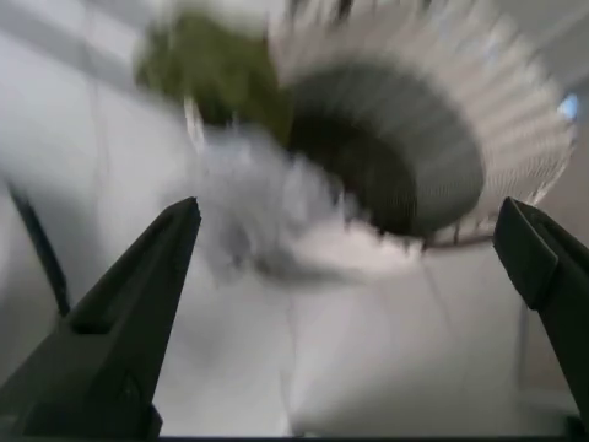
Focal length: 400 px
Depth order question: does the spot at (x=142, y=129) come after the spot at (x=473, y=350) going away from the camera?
Nope.
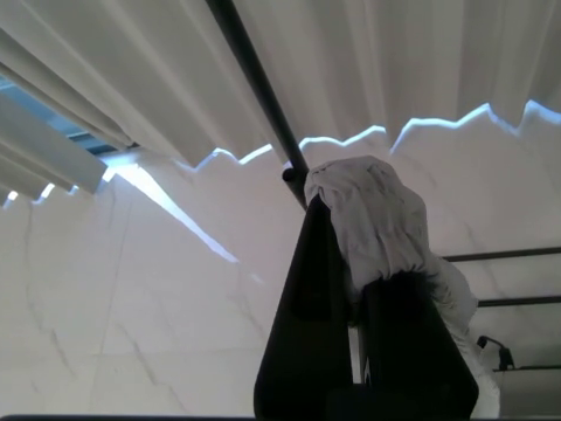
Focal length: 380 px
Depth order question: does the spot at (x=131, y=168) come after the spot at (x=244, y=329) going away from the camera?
Yep.
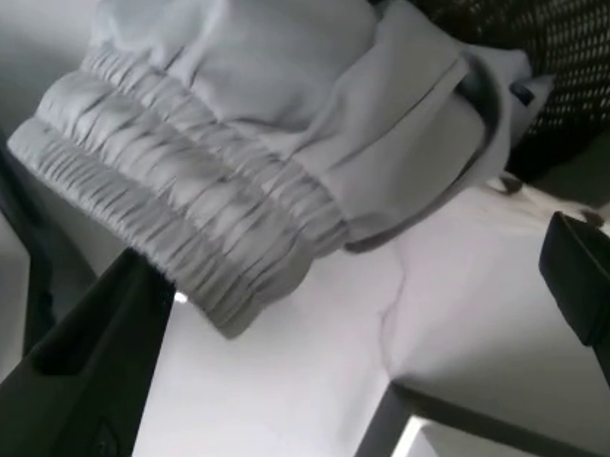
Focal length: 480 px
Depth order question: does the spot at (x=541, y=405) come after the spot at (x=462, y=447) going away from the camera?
Yep.
